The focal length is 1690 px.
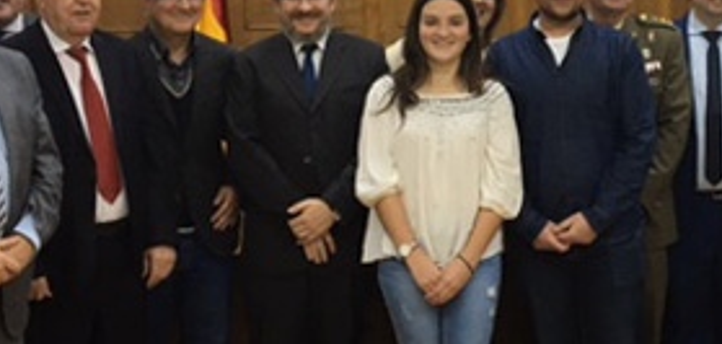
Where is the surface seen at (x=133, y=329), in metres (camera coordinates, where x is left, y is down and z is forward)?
(0.54, 0.38, 4.07)

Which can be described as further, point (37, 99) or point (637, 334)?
point (637, 334)

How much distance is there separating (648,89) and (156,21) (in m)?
1.22

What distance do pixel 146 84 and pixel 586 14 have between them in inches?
45.9

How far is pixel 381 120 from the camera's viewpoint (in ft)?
13.3

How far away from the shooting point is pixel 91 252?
390 cm

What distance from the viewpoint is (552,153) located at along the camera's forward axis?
4.14m

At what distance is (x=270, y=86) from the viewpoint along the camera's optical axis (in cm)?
419

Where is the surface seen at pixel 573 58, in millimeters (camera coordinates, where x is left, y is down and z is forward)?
(-523, -282, 4166)

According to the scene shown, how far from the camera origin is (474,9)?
4.09 m

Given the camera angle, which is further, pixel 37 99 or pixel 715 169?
pixel 715 169

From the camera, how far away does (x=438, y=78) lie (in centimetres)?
408

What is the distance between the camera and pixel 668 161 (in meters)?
4.40

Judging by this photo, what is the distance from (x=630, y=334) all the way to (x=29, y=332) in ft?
4.77

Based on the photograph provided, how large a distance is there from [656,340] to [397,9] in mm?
3424

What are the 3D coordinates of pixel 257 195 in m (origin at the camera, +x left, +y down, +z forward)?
(0.25, 0.06, 4.18)

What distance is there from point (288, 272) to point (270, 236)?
0.35 feet

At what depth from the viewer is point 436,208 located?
4033 millimetres

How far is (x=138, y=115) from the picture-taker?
13.3ft

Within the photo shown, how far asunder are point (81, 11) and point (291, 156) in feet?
2.02
